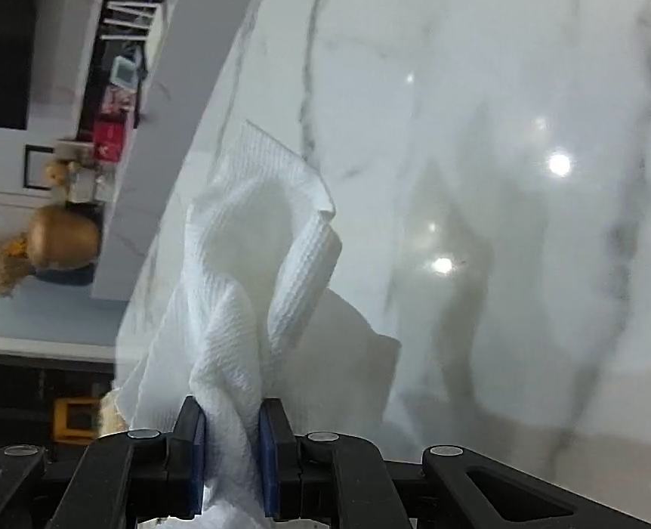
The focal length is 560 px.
Query: Which object, pixel (18,252) or pixel (396,79), has more distance to the camera?
Result: pixel (18,252)
Query: Is the separation between pixel (396,37) and the camera under 500 millimetres? Write 1 for yes and 0 for no.
Result: 1
Query: Compute the depth difference, pixel (27,243) minus pixel (484,224). Say it as you would aloud.
Result: two thousand one hundred thirty-three millimetres
Query: At what distance from the camera does pixel (421,280) appear? Say it as you would aloud.
Result: two hundred eleven millimetres
Query: If I'm looking through this camera, how far away is pixel (54,388)? Say it as you would aloud.
Result: two thousand seven hundred fifty-one millimetres
